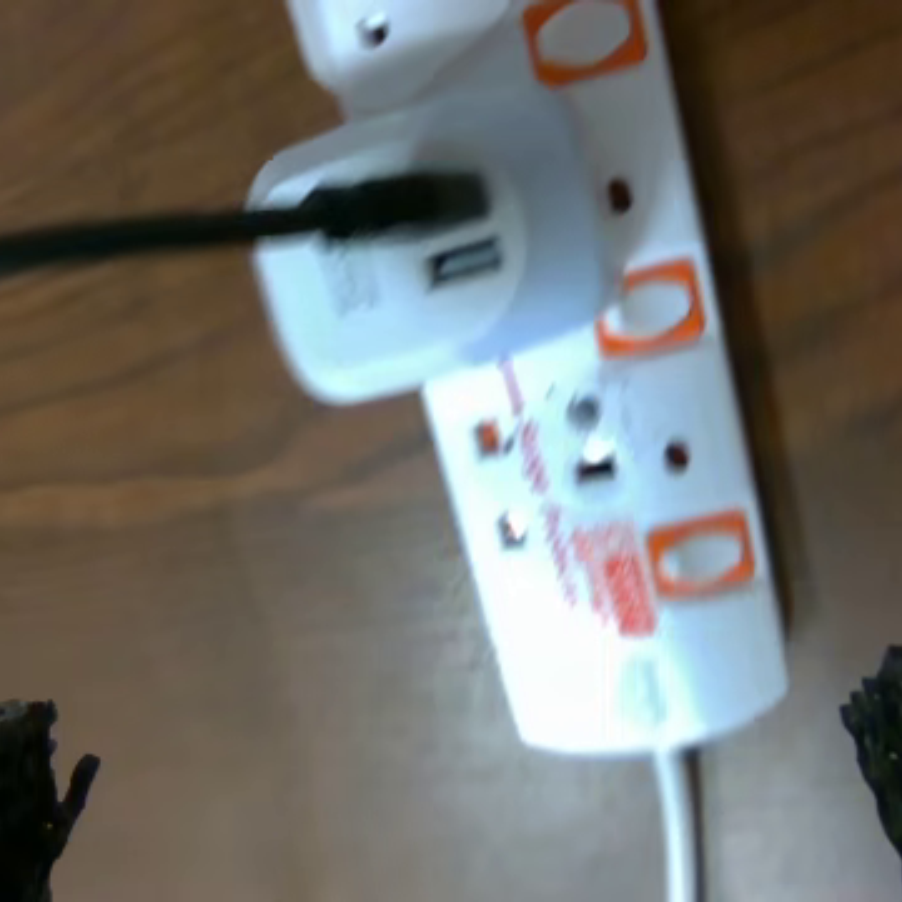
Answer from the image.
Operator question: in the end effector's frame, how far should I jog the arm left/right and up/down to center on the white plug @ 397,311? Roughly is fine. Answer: left 1 cm, up 3 cm
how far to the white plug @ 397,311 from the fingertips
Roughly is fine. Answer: 8 cm
